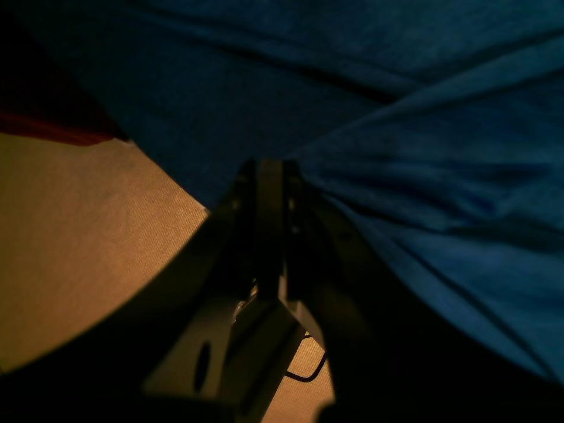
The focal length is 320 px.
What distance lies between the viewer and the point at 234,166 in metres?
0.193

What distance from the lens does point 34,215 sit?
1.173 meters

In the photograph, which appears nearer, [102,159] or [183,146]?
[183,146]

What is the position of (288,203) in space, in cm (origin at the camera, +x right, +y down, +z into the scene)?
(0.2, -0.2, 9.7)

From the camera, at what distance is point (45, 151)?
111.6cm

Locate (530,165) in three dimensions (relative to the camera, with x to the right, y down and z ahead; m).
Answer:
(0.117, -0.021, 0.153)

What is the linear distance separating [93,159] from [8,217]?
490 mm

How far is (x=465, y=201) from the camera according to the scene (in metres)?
0.162

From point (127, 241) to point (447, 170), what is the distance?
1.097 metres

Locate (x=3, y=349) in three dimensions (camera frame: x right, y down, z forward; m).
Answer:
(-1.175, 0.585, 1.321)

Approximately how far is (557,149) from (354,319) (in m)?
0.150

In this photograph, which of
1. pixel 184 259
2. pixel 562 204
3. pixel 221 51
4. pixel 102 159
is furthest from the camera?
pixel 102 159

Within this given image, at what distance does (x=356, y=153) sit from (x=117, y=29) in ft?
0.578

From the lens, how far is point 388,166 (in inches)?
6.65

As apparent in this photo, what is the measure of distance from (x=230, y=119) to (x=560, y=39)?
0.541 feet

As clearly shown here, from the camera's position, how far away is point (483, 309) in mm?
165

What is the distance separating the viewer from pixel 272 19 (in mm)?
180

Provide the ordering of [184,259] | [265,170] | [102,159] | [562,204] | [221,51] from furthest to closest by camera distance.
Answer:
[102,159] > [221,51] > [562,204] > [265,170] > [184,259]

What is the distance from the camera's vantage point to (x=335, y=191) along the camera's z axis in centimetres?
17.6

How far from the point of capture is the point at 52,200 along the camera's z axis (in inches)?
44.83

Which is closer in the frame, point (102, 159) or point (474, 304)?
point (474, 304)

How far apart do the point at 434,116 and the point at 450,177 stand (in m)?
0.032
